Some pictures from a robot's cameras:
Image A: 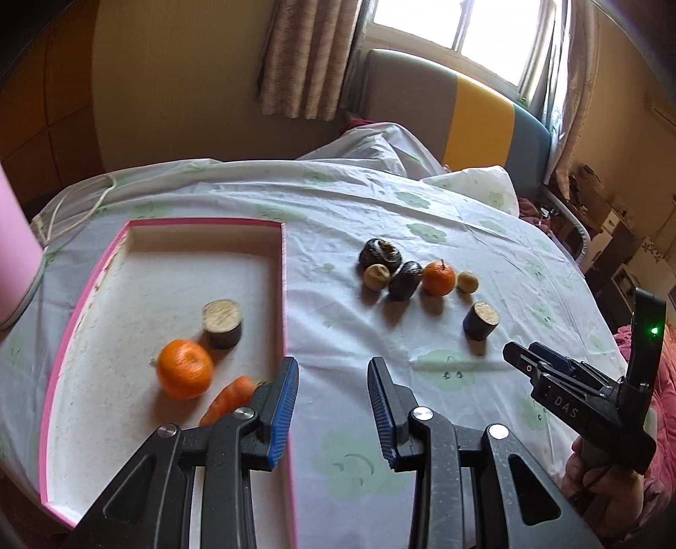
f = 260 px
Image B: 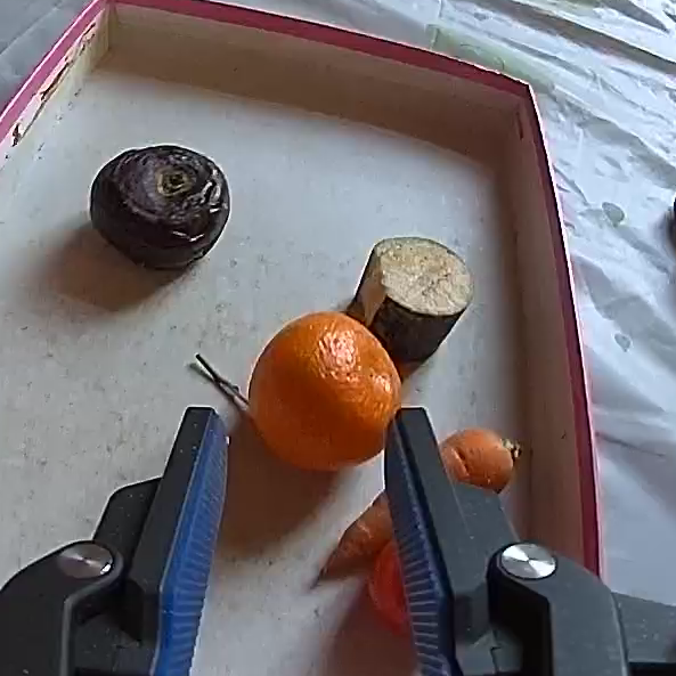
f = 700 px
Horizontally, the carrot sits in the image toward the right.
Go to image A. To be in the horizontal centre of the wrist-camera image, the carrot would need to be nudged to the right.
